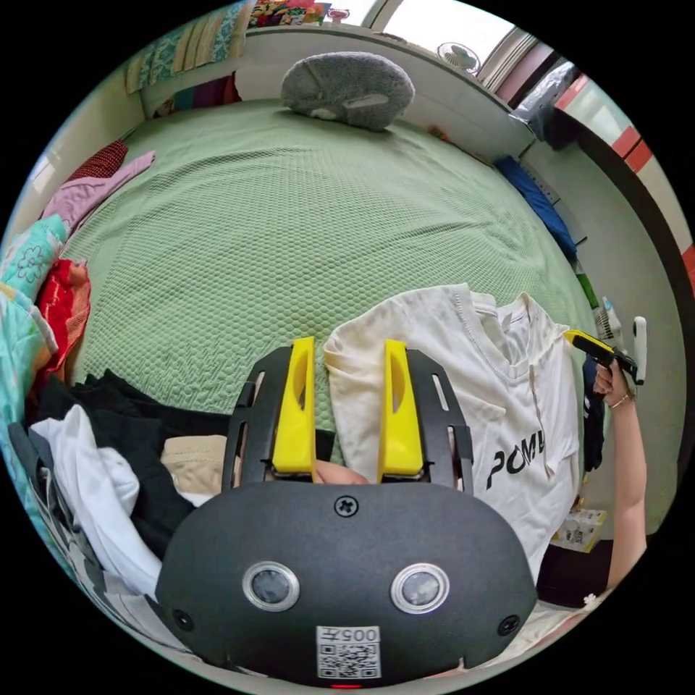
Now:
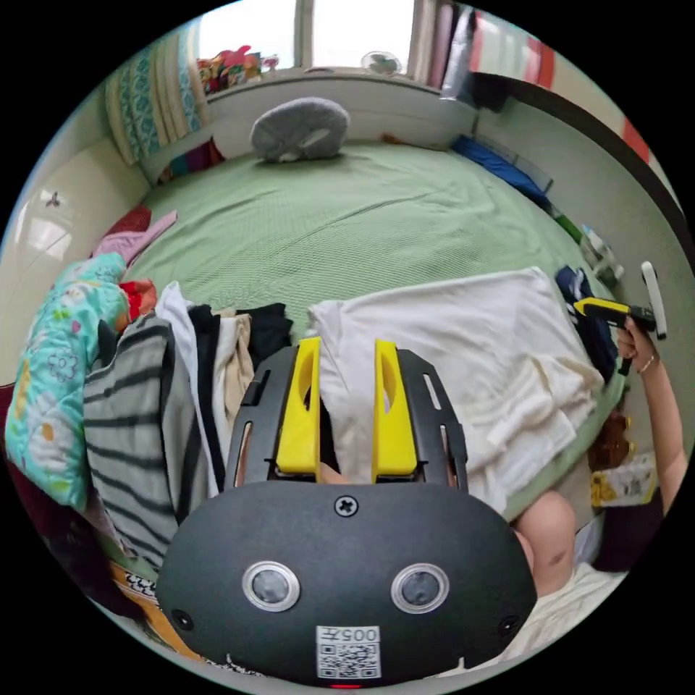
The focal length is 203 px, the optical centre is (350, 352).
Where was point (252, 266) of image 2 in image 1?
[247, 292]
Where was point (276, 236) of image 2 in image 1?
[299, 232]
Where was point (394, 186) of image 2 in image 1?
[456, 197]
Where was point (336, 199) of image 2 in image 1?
[393, 192]
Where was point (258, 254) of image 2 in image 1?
[260, 264]
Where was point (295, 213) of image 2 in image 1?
[332, 196]
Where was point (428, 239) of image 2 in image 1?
[504, 304]
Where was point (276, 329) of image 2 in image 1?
hidden
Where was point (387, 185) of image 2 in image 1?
[448, 193]
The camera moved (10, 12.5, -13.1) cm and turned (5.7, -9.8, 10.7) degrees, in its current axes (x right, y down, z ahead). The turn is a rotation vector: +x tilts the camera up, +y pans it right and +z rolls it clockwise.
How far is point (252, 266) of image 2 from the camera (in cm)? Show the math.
Same point in image 1: (247, 292)
Lens distortion: too large to triangulate
Estimated depth: about 30.4 cm
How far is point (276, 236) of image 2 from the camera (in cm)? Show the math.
Same point in image 1: (299, 232)
Lens distortion: too large to triangulate
Estimated depth: about 33.5 cm
